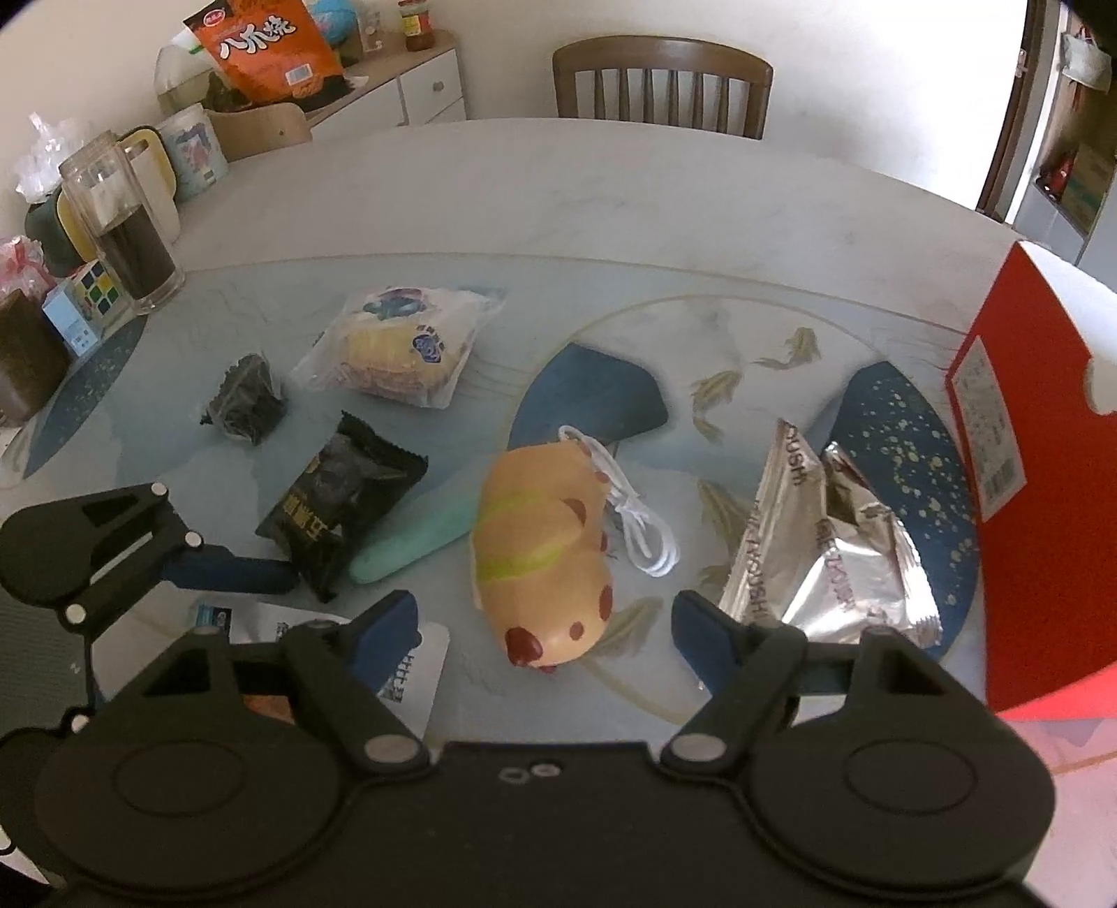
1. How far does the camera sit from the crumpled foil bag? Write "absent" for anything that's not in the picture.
15.4 centimetres
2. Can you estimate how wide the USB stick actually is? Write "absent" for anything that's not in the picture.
absent
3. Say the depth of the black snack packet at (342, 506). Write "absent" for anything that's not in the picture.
19.7 centimetres
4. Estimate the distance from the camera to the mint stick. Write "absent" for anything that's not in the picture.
21.4 centimetres
